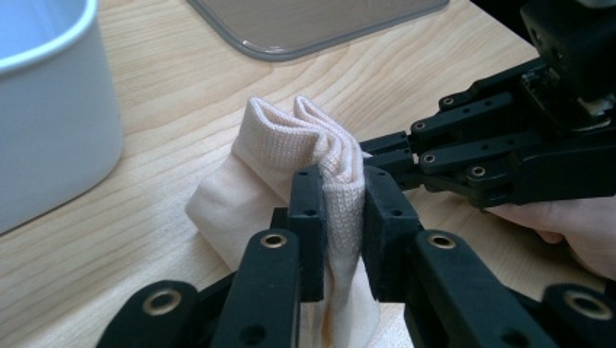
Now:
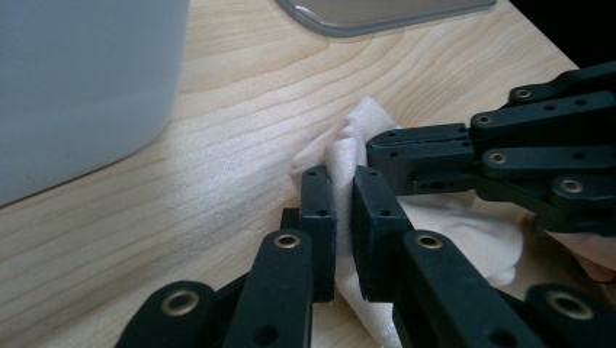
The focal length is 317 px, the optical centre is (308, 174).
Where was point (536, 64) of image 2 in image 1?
[493, 55]
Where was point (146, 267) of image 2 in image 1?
[103, 280]
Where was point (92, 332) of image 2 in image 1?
[57, 335]
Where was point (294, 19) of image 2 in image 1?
[239, 52]
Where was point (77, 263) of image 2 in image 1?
[45, 282]
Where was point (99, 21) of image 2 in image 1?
[18, 100]
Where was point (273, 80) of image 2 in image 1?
[218, 109]
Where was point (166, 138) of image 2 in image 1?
[120, 172]
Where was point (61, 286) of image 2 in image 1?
[32, 301]
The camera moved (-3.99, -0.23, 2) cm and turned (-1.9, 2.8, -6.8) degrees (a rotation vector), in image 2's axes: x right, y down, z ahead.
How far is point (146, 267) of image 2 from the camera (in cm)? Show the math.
Same point in image 1: (103, 280)
Lens distortion: small
With the camera's turn undone = (103, 280) rotated by (1.9, -2.8, 6.8) degrees = (71, 245)
Disparity in x = 71 - 146 = -75 px
Pixels from centre = 71 - 308 = -237 px
Depth = (focal length × move right - pixels from centre × move ahead) / disparity = (317 × (-3.99) - (-237) × 2) / (-75) = (-1264.83 - (-474)) / (-75) = -790.83 / (-75) = 10.5 cm
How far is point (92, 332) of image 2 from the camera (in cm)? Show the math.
Same point in image 1: (57, 335)
Lens distortion: small
With the camera's turn undone = (57, 335) rotated by (1.9, -2.8, 6.8) degrees = (17, 296)
Disparity in x = 17 - 92 = -75 px
Pixels from centre = 17 - 308 = -291 px
Depth = (focal length × move right - pixels from centre × move ahead) / disparity = (317 × (-3.99) - (-291) × 2) / (-75) = (-1264.83 - (-582)) / (-75) = -682.83 / (-75) = 9.1 cm
